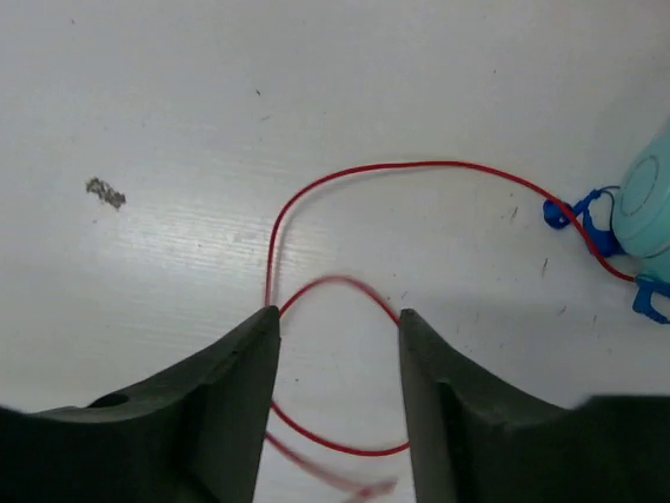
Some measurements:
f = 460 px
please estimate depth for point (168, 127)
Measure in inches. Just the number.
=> 12.0
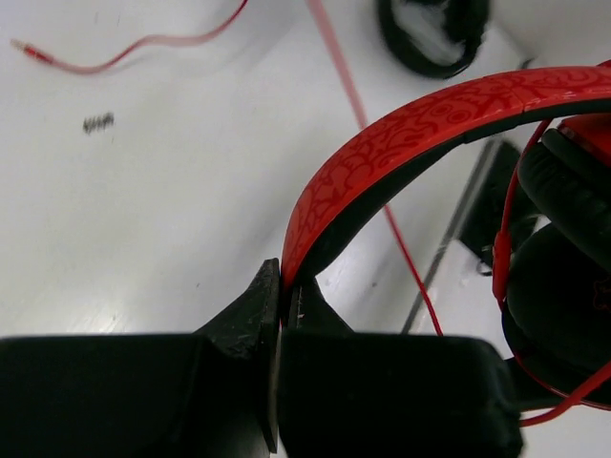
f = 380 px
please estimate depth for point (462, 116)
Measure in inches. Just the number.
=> 3.7
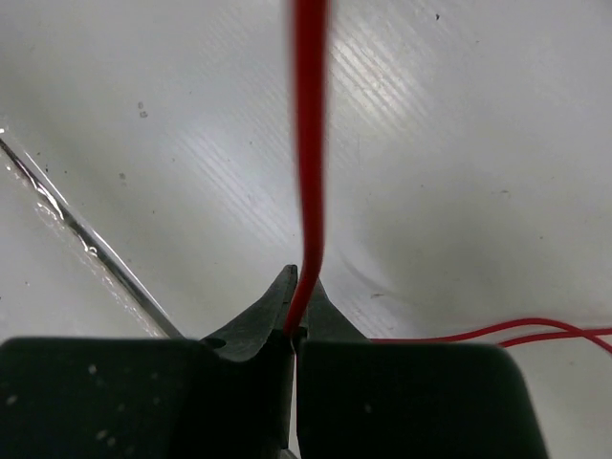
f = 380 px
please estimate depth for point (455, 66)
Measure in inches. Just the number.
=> 6.7
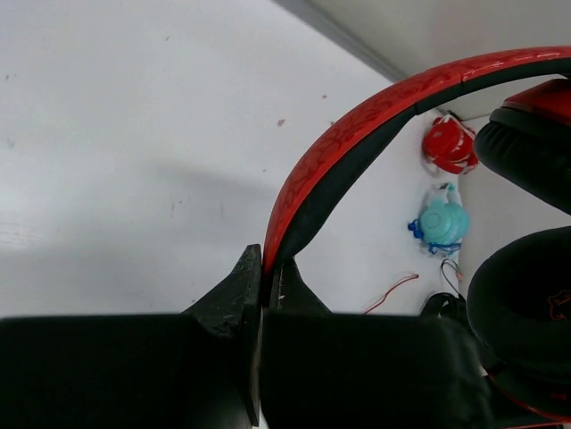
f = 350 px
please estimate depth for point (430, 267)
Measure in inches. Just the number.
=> 31.7
